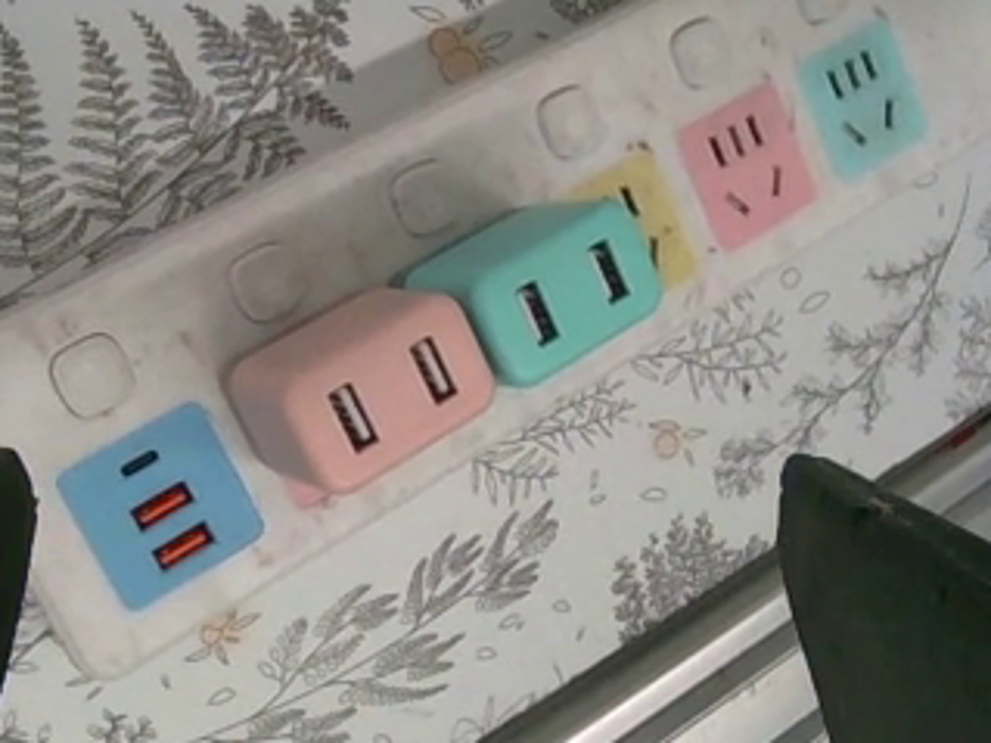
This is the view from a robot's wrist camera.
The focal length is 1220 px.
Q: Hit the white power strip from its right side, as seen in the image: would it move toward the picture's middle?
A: No
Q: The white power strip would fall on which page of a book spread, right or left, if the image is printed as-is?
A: Left
